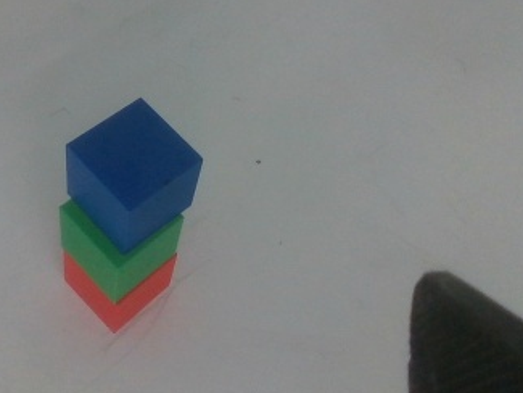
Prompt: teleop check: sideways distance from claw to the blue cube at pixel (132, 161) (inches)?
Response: 0.9 left

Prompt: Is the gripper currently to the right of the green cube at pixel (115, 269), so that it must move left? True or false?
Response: true

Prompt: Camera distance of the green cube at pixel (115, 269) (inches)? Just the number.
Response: 15.5

